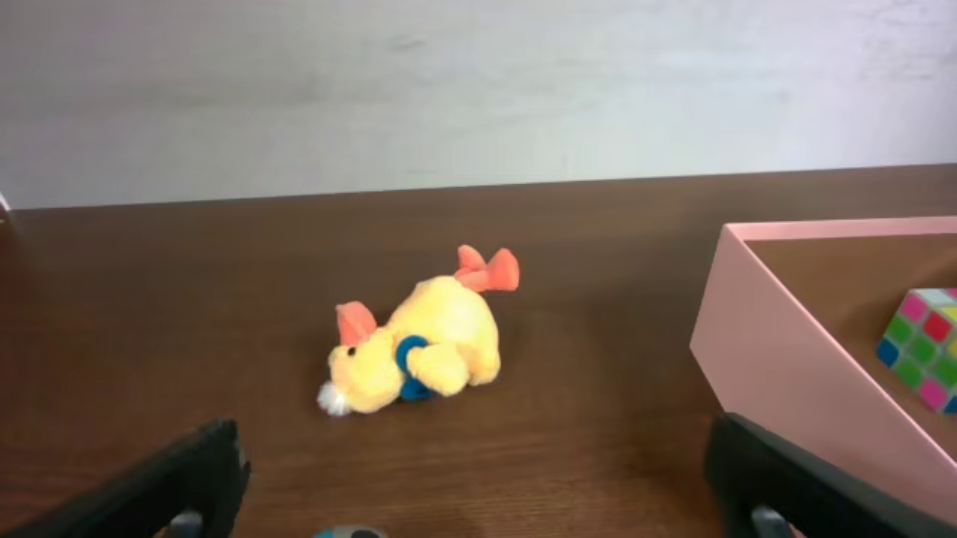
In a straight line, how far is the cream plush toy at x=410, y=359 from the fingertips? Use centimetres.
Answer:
20.7 centimetres
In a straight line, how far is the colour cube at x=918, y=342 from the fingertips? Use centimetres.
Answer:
35.7 centimetres
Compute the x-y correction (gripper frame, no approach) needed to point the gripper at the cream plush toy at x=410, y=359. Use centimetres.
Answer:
left: 4.3 centimetres, down: 10.7 centimetres
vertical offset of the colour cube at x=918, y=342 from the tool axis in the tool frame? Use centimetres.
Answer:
down: 10.7 centimetres
